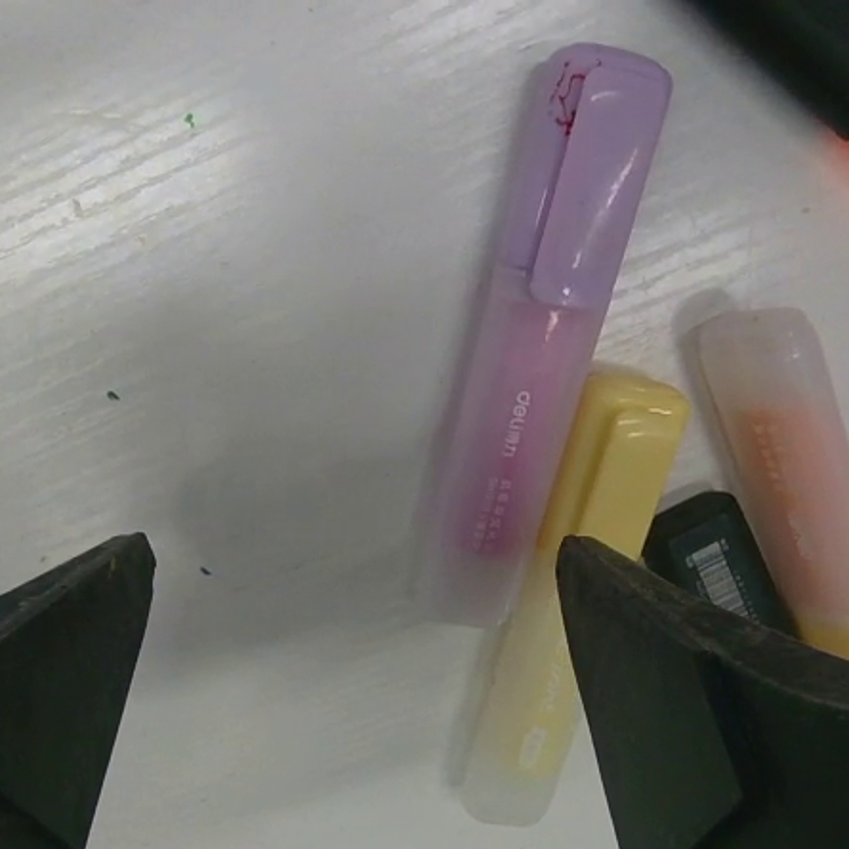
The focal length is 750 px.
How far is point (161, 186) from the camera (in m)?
0.142
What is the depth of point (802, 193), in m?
0.152
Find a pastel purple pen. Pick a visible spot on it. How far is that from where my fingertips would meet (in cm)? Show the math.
Where the fingertips would meet: pixel (353, 550), depth ≈ 14.9 cm
Pastel purple pen: pixel (596, 123), depth ≈ 13.4 cm
Ahead = object depth − fingertip depth = 13.4 − 14.9 = -1.5 cm
Right of the fingertips ≈ 4.4 cm
Down from the fingertips ≈ -7.8 cm
Total distance = √(ahead² + right² + down²) = √((-1.5)² + 4.4² + (-7.8)²) = 9.1 cm
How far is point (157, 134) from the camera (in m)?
0.139
